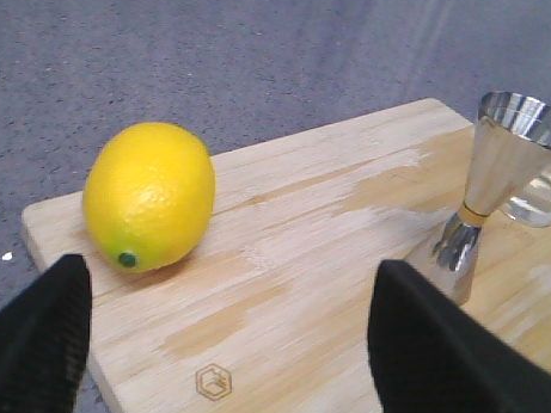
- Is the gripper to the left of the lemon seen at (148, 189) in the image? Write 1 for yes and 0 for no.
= 0
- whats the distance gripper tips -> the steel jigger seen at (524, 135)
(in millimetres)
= 235
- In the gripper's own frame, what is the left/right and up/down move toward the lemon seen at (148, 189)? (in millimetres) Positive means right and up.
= (-39, -51)
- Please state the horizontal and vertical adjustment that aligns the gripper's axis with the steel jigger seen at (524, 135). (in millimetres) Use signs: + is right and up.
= (147, -35)
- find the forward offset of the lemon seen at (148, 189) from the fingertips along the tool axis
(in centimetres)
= 15.2
